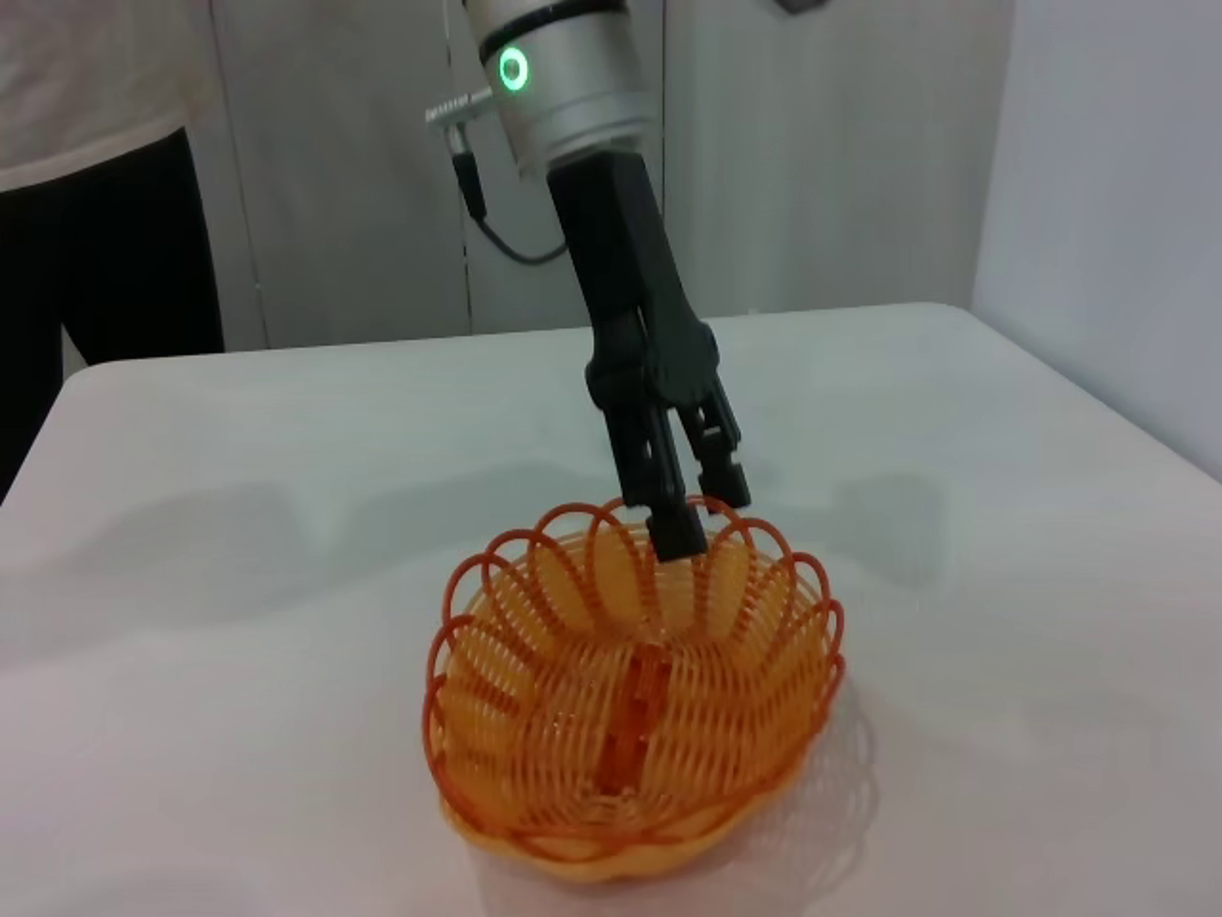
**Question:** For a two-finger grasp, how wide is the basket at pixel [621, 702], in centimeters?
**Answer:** 13.9 cm.

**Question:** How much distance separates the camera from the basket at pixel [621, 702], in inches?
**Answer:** 16.4 in.

